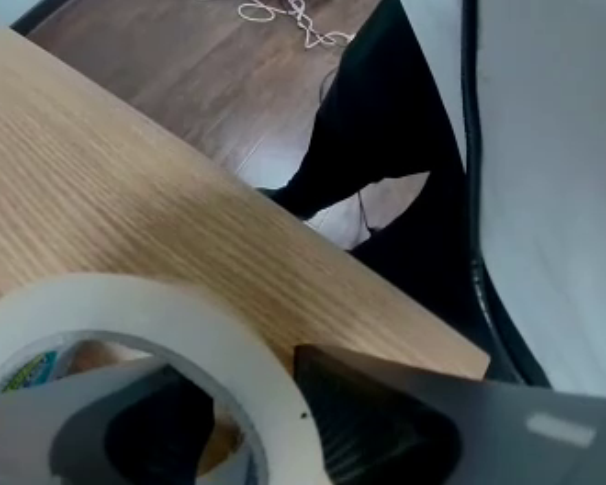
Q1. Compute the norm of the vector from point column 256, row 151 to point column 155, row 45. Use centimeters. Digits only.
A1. 68.0

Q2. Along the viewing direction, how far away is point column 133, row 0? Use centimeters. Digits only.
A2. 88.3

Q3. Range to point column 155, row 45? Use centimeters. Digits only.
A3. 88.9

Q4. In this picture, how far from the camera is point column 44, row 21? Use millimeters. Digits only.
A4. 723

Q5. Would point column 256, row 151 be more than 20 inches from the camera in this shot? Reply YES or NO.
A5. YES

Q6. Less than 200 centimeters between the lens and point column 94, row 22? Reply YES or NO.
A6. YES

